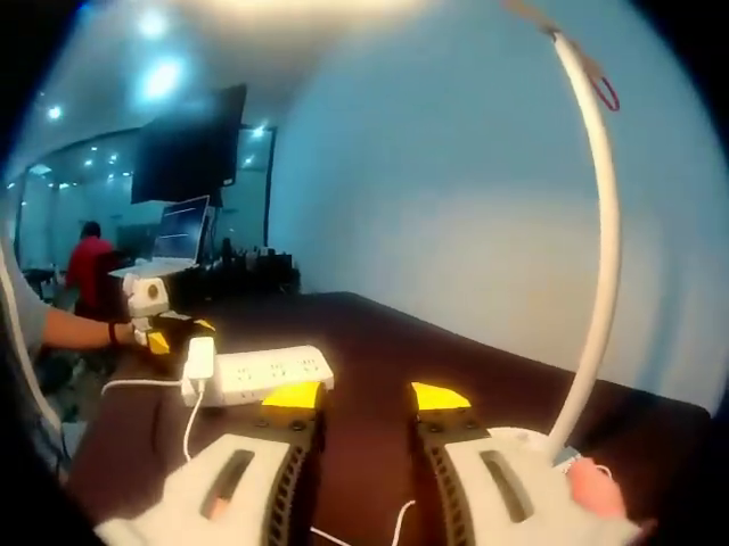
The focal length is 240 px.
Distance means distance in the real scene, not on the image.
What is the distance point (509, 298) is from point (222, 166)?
2.758 ft

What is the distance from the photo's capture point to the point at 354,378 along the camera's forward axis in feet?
1.080

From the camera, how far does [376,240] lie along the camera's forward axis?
0.790 m

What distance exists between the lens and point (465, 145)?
470 mm

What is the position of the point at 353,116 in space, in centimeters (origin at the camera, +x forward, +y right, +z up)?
(87.4, -5.7, 68.7)

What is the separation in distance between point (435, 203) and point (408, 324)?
31.3cm

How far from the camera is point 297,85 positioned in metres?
1.659

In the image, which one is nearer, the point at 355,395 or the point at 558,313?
the point at 355,395

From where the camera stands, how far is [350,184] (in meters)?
0.920

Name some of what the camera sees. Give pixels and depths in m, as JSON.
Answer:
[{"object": "dark screen", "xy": [187, 142], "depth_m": 0.582}, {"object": "strip", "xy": [268, 372], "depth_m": 0.270}]

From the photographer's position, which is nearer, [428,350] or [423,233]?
[428,350]

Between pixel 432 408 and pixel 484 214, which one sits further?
pixel 484 214

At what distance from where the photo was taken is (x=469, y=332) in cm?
50.4

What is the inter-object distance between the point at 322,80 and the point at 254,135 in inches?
61.68

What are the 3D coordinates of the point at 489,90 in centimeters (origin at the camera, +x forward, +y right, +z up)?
(37.9, 28.3, 43.0)

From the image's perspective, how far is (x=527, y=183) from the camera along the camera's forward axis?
36.3 cm

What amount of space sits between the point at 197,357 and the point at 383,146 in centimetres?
78.0

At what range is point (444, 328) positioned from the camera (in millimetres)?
568
